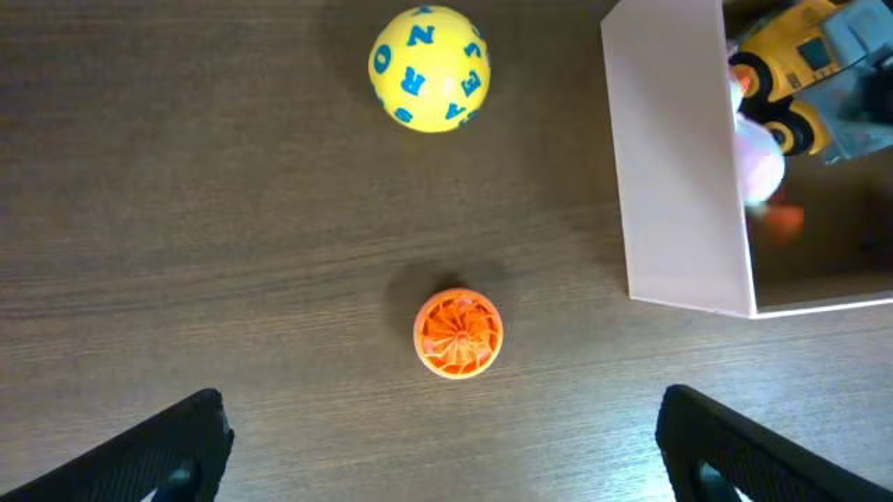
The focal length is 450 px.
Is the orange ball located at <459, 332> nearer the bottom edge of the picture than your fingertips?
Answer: Nope.
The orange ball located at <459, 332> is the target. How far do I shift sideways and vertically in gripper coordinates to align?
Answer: 0.007 meters to the right / 0.082 meters down.
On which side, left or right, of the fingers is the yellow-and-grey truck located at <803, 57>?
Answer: Right.
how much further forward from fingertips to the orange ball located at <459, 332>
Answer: Approximately 0.141 meters.
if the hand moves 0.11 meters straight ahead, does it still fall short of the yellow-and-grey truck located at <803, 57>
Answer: Yep.
